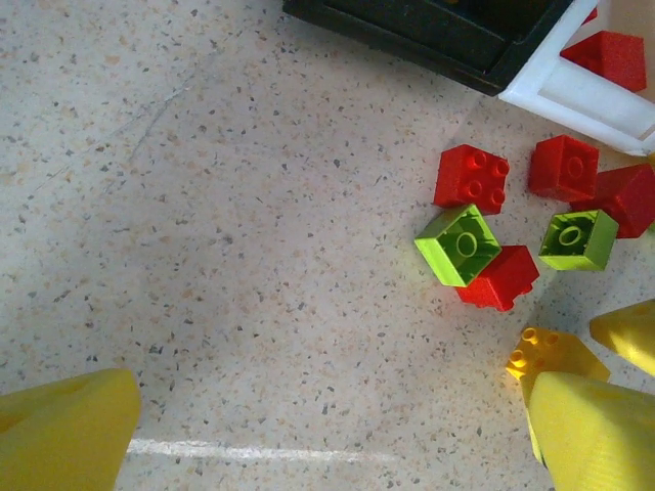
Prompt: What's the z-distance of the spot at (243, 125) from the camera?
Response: 7.4 inches

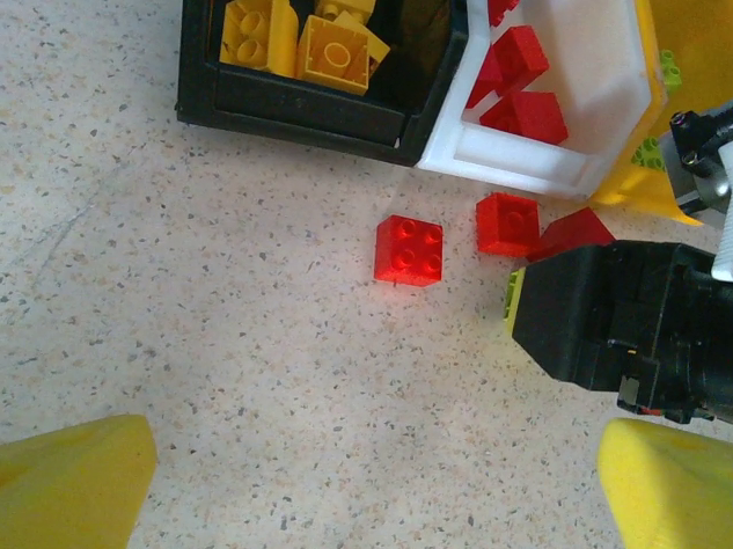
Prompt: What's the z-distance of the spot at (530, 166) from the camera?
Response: 10.2 inches

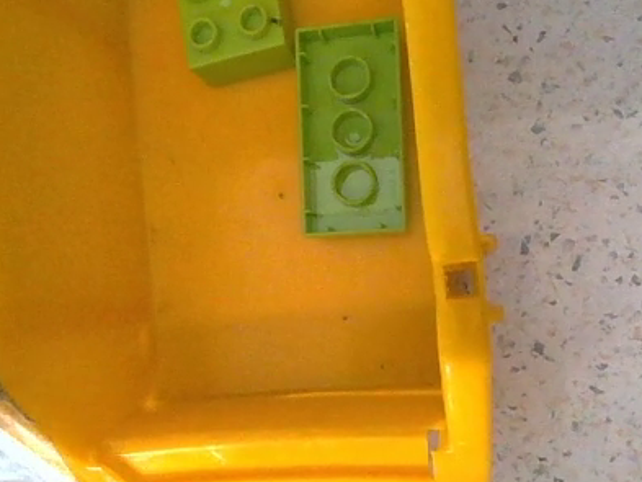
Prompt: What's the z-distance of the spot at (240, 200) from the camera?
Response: 8.5 inches

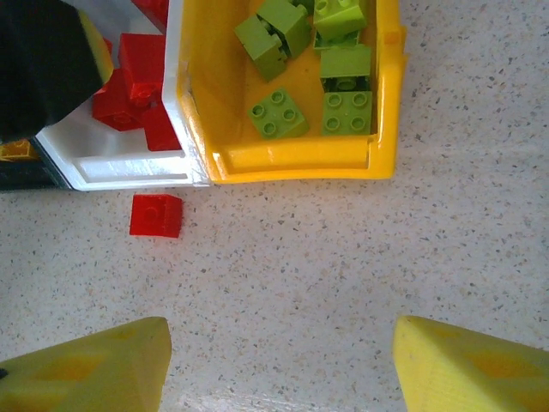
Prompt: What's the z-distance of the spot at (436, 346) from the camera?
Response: 2.8 inches

